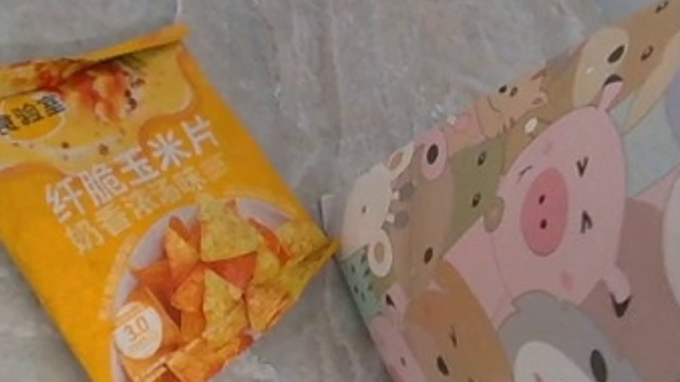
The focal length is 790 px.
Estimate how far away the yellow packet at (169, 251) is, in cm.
32.1
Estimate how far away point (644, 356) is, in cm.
20.8
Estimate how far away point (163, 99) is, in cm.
34.7
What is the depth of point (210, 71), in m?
0.39
